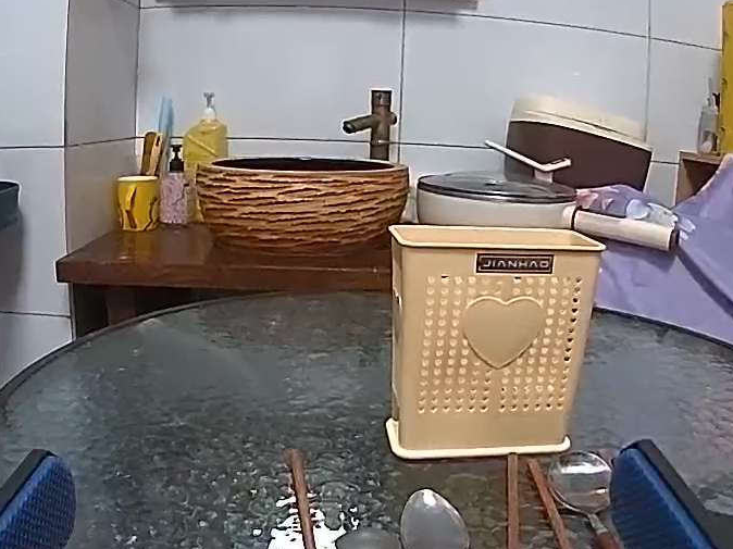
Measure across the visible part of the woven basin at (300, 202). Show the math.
Real size ≈ 35.5 cm
Opposite edges: (198, 202), (404, 209)
Apparent size = √((404 − 198)² + (209 − 202)²) = 206 px
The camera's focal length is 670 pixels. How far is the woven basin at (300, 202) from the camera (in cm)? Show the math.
Distance = focal length × real size ÷ apparent size = 670 × 35.5 ÷ 206 = 115.5 cm
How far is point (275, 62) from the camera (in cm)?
143.3
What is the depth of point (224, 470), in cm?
43.8
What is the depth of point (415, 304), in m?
0.434
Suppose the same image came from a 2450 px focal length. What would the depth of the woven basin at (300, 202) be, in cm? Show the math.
Distance = focal length × real size ÷ apparent size = 2450 × 35.5 ÷ 206 = 422.2 cm
